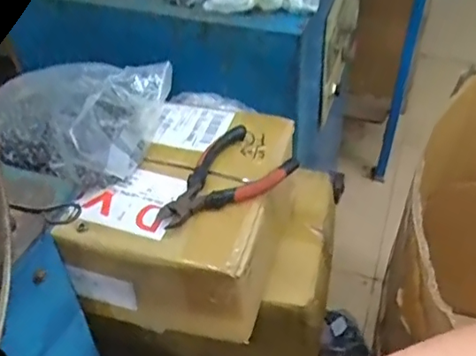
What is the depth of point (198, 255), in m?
0.568
